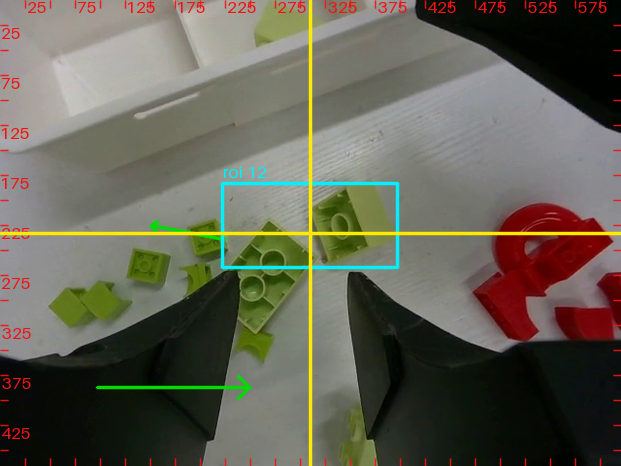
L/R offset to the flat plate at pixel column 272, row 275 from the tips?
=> Left 0.5 inches
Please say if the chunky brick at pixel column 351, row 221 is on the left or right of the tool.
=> Right
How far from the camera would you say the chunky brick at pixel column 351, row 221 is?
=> 7.2 inches
